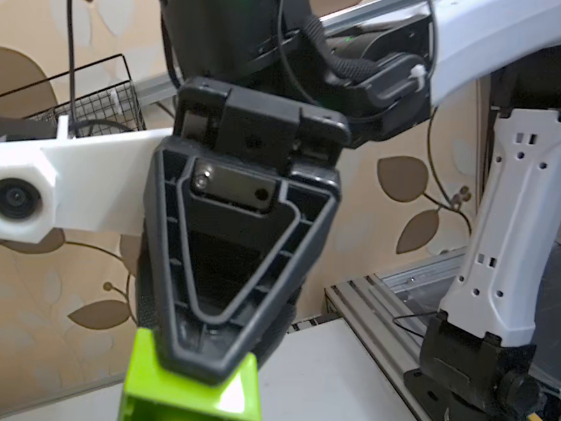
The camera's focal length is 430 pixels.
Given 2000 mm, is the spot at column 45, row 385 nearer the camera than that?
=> Yes.
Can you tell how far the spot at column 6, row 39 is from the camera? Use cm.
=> About 51.1 cm.
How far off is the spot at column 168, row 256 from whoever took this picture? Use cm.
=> About 12.1 cm.
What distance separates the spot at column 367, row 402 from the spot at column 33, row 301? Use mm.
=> About 530 mm.
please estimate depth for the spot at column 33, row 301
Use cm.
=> About 64.6 cm.
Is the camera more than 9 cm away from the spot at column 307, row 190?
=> Yes.
